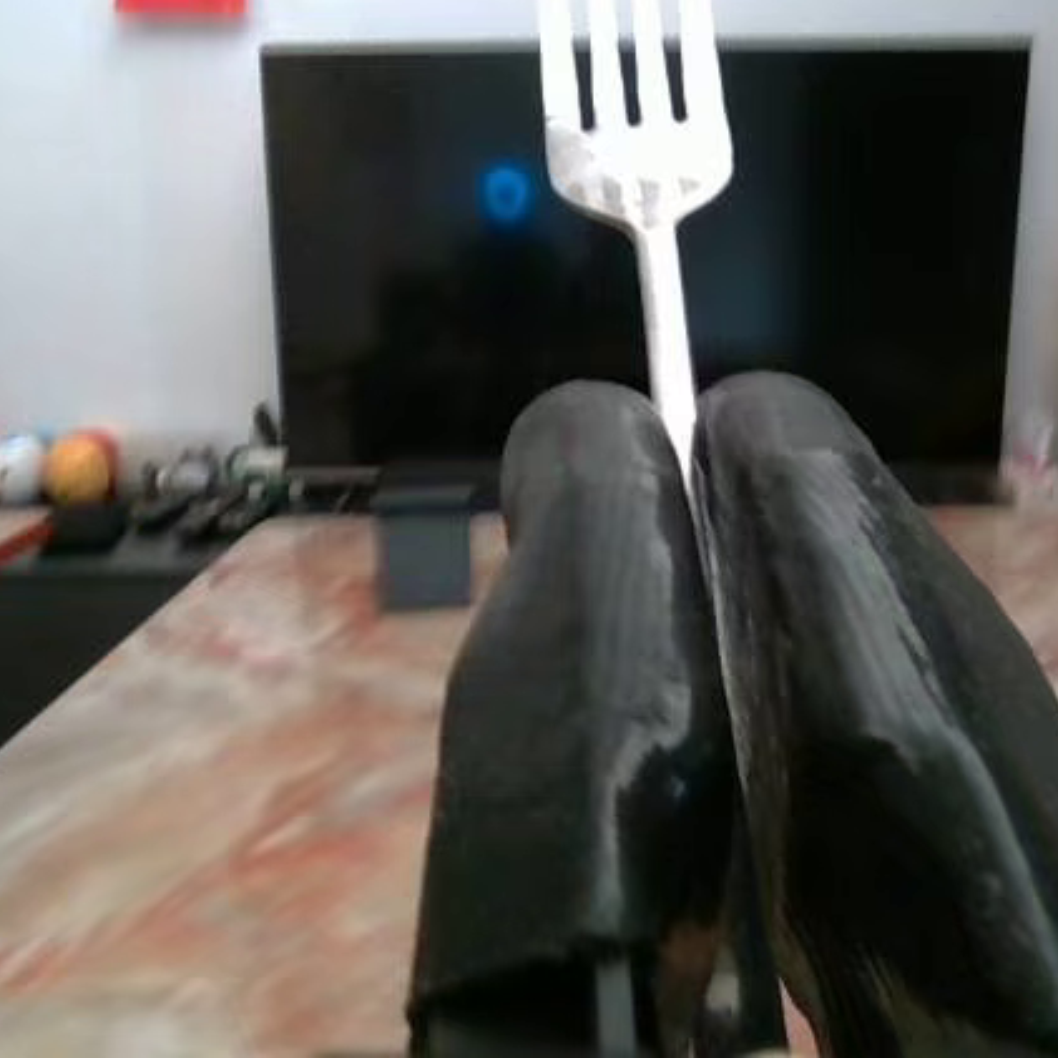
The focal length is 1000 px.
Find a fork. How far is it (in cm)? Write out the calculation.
Position in the image: (637, 177)
Edges: (559, 193), (731, 168)
Span in the image = √((731 - 559)² + (193 - 168)²) = 174 px
Physical span ≈ 2.3 cm
Depth = focal length · physical span / span in the image = 1000 · 2.3 / 174 = 13.2 cm
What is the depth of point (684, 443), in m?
0.105
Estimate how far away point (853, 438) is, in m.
0.081
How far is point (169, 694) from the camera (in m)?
0.569
